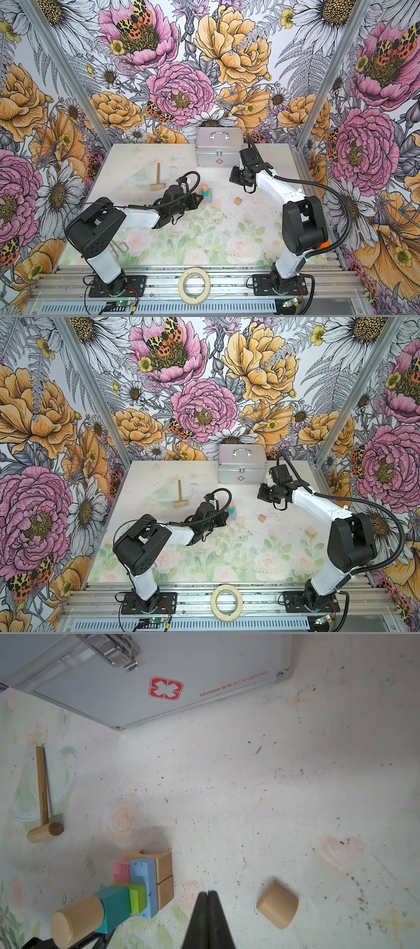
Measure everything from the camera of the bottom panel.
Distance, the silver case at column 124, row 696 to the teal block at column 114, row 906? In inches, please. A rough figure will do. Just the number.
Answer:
8
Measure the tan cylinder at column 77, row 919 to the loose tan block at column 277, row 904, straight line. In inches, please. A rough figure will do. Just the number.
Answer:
7
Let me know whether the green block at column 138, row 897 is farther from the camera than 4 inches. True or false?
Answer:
True.
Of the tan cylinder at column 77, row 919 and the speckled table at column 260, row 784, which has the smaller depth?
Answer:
tan cylinder
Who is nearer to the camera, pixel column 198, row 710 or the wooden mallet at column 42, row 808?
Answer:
pixel column 198, row 710
